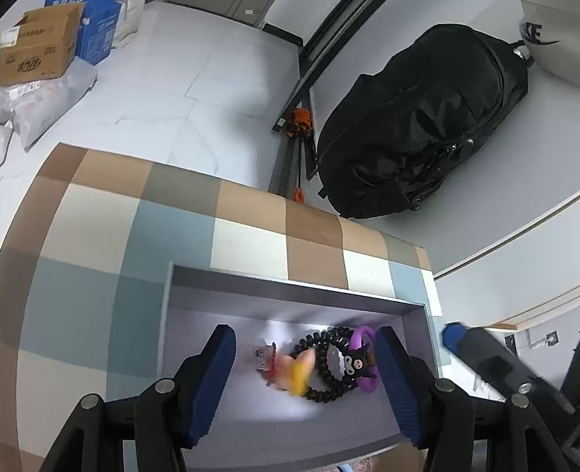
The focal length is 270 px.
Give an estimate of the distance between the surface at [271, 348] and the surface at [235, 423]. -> Approximately 2.2 inches
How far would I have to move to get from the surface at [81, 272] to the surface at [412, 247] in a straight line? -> Approximately 14.0 inches
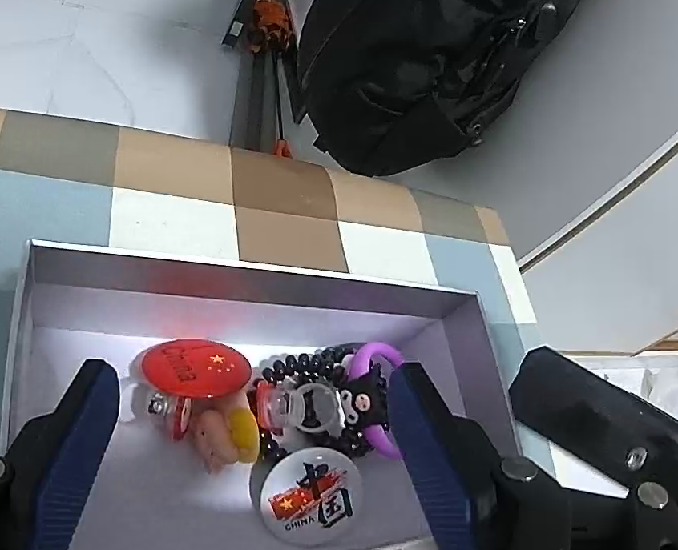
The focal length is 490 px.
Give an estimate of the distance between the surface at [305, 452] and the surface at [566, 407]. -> Approximately 4.2 inches
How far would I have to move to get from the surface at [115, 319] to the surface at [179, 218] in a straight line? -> Approximately 3.0 inches
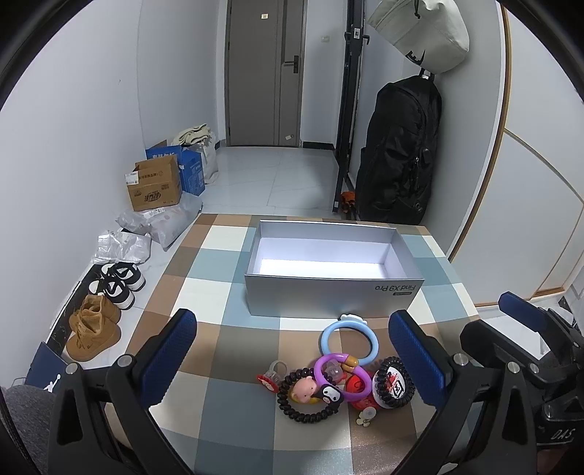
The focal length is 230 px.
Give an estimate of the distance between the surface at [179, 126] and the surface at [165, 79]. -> Approximately 16.9 inches
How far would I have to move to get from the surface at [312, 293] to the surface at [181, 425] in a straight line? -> Approximately 7.1 inches
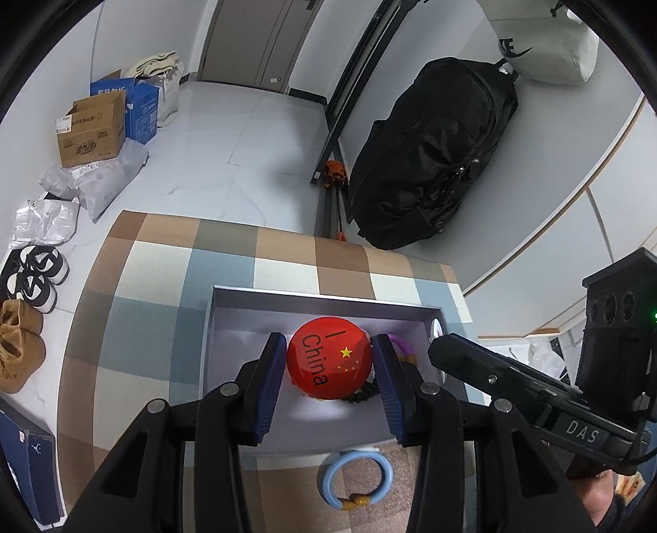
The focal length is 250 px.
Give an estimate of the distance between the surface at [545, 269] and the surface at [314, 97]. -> Approximately 89.6 inches
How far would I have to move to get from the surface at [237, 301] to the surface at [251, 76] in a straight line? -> Approximately 94.4 inches
